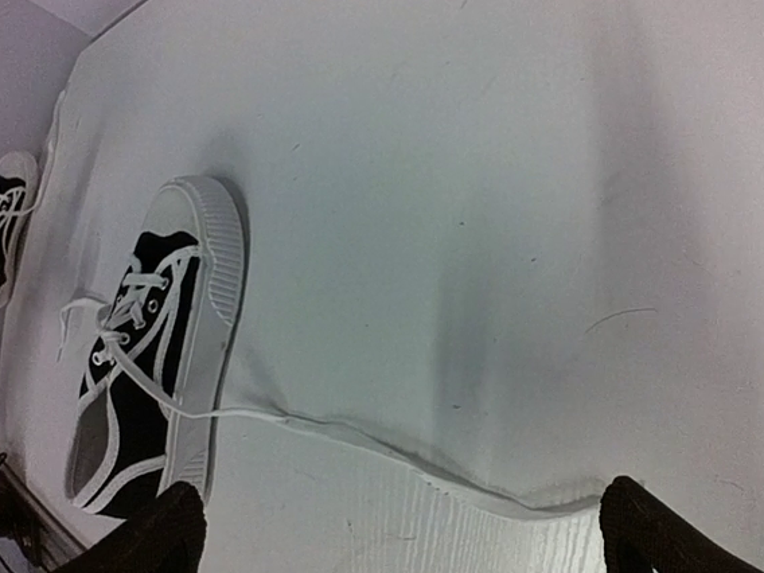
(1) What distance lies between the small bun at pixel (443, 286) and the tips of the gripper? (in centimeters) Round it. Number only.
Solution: small bun not visible
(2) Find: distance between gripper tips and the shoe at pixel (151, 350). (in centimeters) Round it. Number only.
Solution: 22
